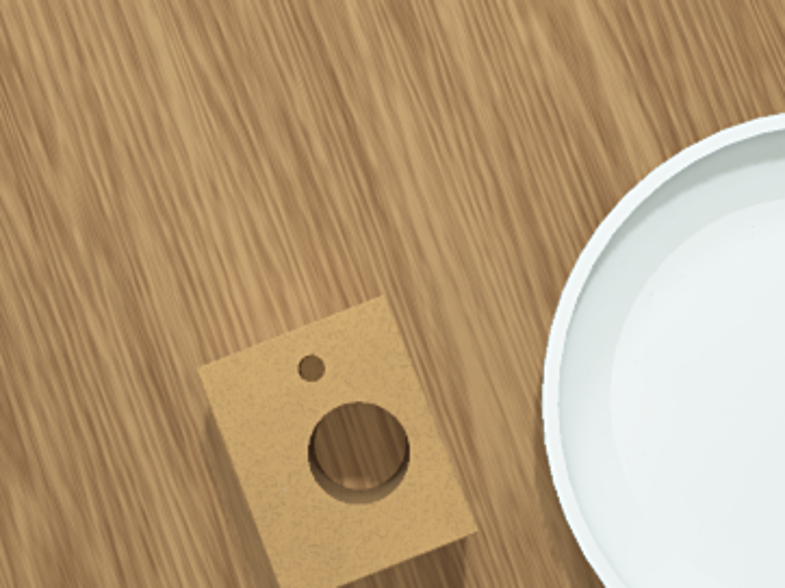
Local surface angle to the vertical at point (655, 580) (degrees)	62°
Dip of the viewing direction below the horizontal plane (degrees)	86°
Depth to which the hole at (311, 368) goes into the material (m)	0.01 m
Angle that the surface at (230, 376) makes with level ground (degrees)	0°
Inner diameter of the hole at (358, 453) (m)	0.03 m
